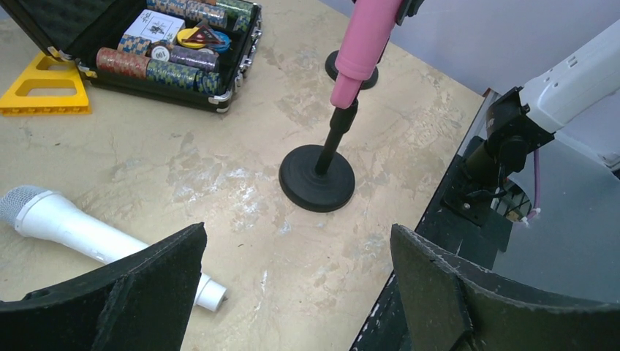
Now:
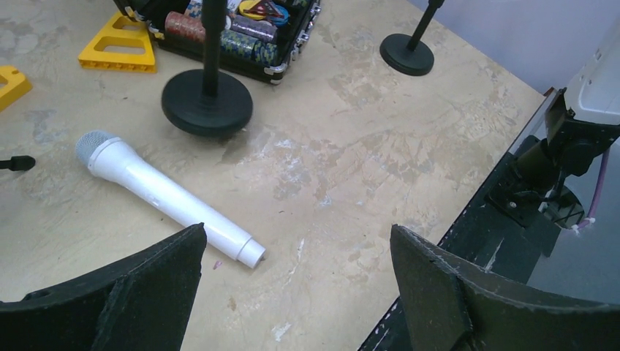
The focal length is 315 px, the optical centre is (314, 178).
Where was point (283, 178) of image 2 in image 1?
[239, 209]
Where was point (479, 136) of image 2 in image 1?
[429, 142]
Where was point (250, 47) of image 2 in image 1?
[191, 78]
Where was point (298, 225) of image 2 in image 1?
[259, 257]
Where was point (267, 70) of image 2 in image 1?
[211, 100]
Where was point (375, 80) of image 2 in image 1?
[323, 98]
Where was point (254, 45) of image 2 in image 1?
[195, 76]
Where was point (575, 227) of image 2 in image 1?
[524, 219]
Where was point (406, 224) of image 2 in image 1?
[369, 239]
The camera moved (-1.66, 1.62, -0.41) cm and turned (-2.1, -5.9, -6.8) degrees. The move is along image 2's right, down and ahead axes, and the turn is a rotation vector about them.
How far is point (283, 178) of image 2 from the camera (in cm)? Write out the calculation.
Match in image 1: (239, 209)
Lens distortion: small
Without the rotation = (239, 209) rotated by (2.1, 5.9, 6.8) degrees = (270, 190)
Shift in x = 270 - 283 = -13 px
Pixels from centre = 270 - 314 = -44 px
Depth = (focal length × move right - pixels from centre × move ahead) / shift = (315 × (-1.66) - (-44) × (-0.41)) / (-13) = (-522.9 - 18.04) / (-13) = -540.94 / (-13) = 41.6 cm
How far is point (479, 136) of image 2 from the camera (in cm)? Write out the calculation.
Match in image 1: (429, 142)
Lens distortion: small
Without the rotation = (429, 142) rotated by (2.1, 5.9, 6.8) degrees = (472, 145)
Shift in y = 145 - 136 = 9 px, too small to triangulate
Depth by eye ≈ 54.3 cm
